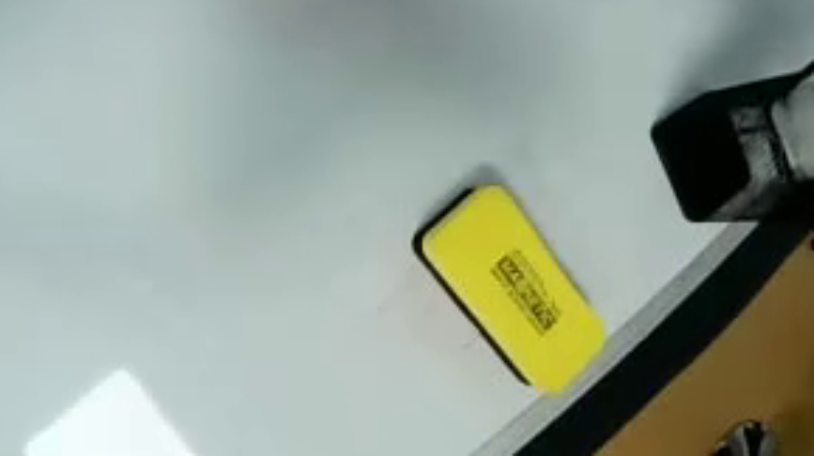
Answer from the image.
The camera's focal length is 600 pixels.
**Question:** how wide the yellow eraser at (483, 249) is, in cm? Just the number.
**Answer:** 5.0

